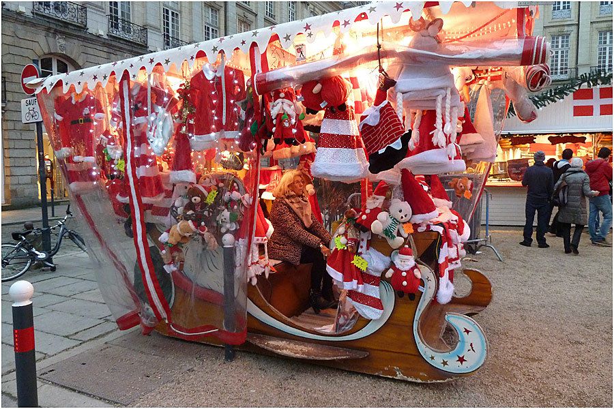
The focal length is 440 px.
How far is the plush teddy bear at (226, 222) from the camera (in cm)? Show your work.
Endpoints: (225, 208), (225, 232)
Real span ≈ 19.6 cm
Span in pixels = 232 − 208 = 24 px
Distance from the camera = focal length × real span ÷ span in pixels = 440 × 19.6 ÷ 24 = 359.3 cm
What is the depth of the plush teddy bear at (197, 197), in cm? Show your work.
Endpoints: (197, 184), (197, 213)
Real span ≈ 23.9 cm
Span in pixels = 213 − 184 = 29 px
Distance from the camera = focal length × real span ÷ span in pixels = 440 × 23.9 ÷ 29 = 362.6 cm
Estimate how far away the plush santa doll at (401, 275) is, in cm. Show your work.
Endpoints: (394, 250), (413, 299)
Real span ≈ 36.9 cm
Span in pixels = √((413 − 394)² + (299 − 250)²) = 53 px
Distance from the camera = focal length × real span ÷ span in pixels = 440 × 36.9 ÷ 53 = 306.3 cm
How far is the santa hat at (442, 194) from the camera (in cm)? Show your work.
Endpoints: (431, 175), (449, 209)
Real span ≈ 35.5 cm
Span in pixels = √((449 − 431)² + (209 − 175)²) = 38 px
Distance from the camera = focal length × real span ÷ span in pixels = 440 × 35.5 ÷ 38 = 411.1 cm
